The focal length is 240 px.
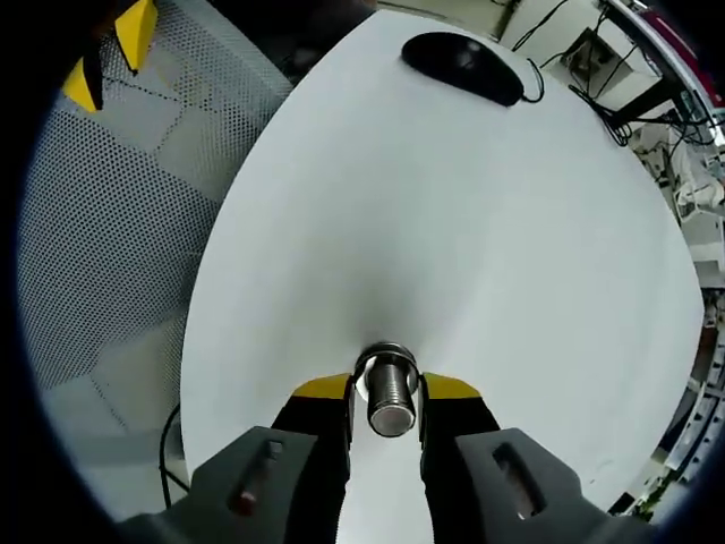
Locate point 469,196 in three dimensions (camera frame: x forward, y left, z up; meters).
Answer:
(0.151, -0.066, 0.053)

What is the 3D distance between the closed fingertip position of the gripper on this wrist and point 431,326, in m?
0.04

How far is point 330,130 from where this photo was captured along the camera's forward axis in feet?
0.51

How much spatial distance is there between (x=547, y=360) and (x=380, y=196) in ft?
0.60

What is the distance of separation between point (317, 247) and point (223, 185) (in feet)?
0.37

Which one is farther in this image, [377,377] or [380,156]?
[380,156]

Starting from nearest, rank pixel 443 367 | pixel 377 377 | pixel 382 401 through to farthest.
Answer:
pixel 382 401
pixel 377 377
pixel 443 367

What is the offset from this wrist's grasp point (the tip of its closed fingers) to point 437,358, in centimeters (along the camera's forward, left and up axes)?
(2.0, -3.1, -0.2)

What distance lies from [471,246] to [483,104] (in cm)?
13.2

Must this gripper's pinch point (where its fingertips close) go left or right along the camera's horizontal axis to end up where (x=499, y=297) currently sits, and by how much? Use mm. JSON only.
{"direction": "right", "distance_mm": 75}

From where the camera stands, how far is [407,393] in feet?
0.31

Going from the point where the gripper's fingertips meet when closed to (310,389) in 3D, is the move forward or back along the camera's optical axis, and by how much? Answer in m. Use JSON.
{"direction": "back", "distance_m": 0.041}

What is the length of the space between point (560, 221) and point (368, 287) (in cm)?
16.5

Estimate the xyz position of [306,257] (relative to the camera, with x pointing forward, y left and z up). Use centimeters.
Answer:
(15.1, 4.4, 0.9)

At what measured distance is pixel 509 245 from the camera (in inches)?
5.90

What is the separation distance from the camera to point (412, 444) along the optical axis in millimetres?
145

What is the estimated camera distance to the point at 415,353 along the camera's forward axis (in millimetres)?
147

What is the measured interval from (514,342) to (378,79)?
0.24 m

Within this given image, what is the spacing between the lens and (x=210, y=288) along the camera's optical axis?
15.1cm

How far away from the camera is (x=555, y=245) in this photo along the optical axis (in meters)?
0.15

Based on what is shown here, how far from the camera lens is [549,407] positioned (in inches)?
5.71

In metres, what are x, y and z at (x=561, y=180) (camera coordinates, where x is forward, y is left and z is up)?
(0.152, -0.165, 0.081)

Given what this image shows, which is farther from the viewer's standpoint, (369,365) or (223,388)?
(223,388)

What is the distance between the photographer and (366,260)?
15.0 centimetres

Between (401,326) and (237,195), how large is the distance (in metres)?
0.15

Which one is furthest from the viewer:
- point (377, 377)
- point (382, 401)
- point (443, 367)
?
point (443, 367)
